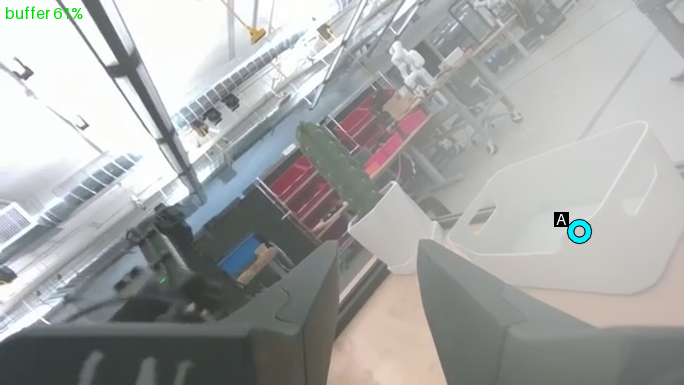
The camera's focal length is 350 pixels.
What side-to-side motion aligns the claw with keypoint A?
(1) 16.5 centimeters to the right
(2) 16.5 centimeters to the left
1
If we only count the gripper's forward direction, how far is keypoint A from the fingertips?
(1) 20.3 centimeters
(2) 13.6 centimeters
2
